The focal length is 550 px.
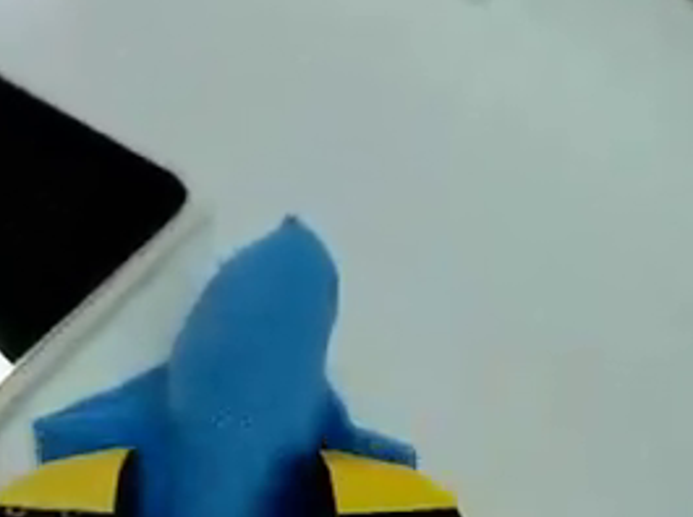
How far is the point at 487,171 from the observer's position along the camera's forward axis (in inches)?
9.43

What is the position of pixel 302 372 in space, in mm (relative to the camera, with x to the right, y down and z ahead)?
(-9, 24, 117)

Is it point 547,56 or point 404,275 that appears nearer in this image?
point 404,275

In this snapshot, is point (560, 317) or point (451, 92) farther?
point (451, 92)

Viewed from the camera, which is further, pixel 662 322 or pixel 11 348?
pixel 662 322

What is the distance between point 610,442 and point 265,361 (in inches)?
5.01

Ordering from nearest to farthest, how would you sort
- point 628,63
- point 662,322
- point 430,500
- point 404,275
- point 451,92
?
point 430,500
point 404,275
point 662,322
point 451,92
point 628,63

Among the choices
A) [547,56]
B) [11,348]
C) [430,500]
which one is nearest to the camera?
[430,500]

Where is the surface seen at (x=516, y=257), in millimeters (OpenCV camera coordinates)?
(67, 0, 209)

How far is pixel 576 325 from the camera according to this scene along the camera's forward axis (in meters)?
0.195

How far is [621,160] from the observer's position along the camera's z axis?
28.6cm

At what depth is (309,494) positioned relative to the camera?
0.341 ft

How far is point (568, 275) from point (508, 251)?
2.9 cm

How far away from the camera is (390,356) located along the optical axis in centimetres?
16.5

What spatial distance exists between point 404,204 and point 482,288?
4.4 centimetres

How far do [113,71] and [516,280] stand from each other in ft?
0.625

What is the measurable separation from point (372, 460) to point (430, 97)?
20.0cm

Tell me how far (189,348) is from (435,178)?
14.1 centimetres

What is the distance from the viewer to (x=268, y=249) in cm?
13.1

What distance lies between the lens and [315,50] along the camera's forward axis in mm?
270

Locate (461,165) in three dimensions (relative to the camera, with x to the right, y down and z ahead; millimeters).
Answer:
(51, -39, 237)

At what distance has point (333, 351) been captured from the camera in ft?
0.529

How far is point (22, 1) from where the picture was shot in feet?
0.811
